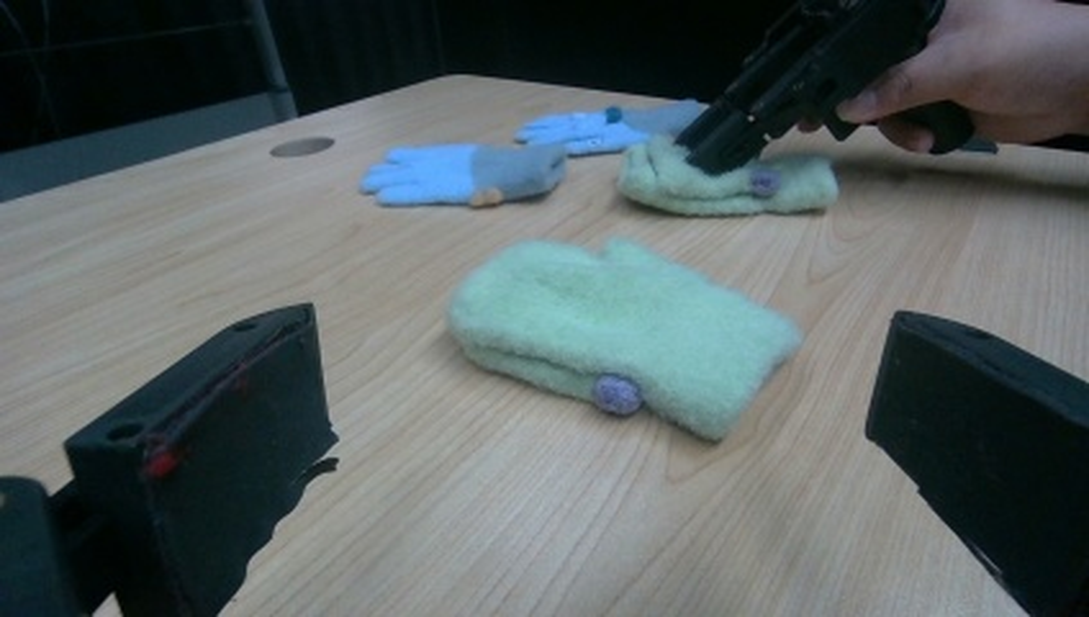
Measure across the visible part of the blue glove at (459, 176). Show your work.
Physical size ≈ 12.8 cm
Edges: (365, 176), (563, 176)
Apparent size = 563 − 365 = 198 px
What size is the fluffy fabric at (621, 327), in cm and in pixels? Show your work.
Physical size ≈ 10.9 cm
Edges: (470, 273), (764, 379)
Apparent size = √((764 − 470)² + (379 − 273)²) = 313 px
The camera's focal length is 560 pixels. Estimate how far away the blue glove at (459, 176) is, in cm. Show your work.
Distance = focal length × physical size / apparent size = 560 × 12.8 / 198 = 36.2 cm
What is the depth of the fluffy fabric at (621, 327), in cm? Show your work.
Distance = focal length × physical size / apparent size = 560 × 10.9 / 313 = 19.5 cm
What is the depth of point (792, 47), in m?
0.29
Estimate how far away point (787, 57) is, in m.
0.29
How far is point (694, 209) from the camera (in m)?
0.29
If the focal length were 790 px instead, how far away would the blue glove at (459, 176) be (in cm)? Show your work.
Distance = focal length × physical size / apparent size = 790 × 12.8 / 198 = 51.1 cm
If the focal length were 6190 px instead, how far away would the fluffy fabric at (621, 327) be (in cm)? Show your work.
Distance = focal length × physical size / apparent size = 6190 × 10.9 / 313 = 215.6 cm
